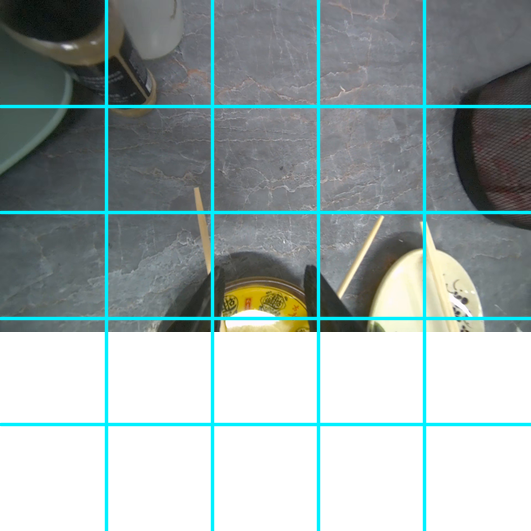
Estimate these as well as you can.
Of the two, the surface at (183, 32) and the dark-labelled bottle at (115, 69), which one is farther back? The surface at (183, 32)
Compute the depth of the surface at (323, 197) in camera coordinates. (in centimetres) 18.1 centimeters
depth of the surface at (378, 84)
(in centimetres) 21.4 centimeters
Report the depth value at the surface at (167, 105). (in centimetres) 15.1 centimeters
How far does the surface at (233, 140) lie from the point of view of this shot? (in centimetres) 16.3 centimeters
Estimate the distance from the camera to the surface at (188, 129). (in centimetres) 15.3 centimeters
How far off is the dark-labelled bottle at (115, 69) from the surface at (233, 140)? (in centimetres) 8.8 centimeters
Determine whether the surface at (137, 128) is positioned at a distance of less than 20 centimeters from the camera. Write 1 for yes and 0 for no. 1
